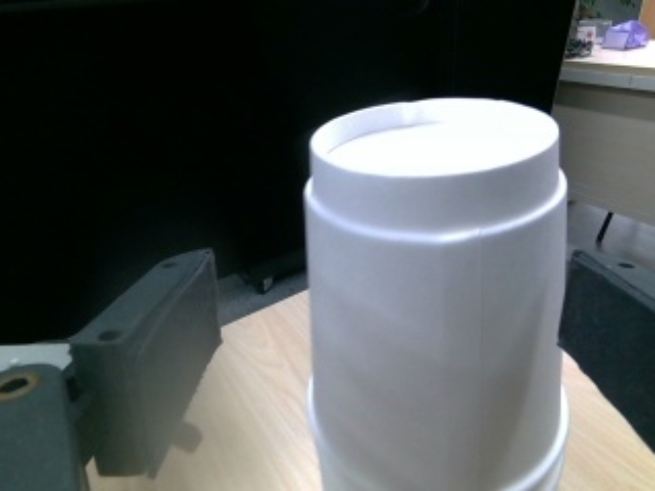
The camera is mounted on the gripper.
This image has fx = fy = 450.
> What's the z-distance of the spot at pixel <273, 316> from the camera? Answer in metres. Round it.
0.61
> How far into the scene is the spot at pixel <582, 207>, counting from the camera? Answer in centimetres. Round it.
222
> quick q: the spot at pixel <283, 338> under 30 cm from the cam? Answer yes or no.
No.
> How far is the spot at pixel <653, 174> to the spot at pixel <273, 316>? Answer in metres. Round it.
1.55
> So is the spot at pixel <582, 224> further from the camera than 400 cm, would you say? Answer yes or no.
No.
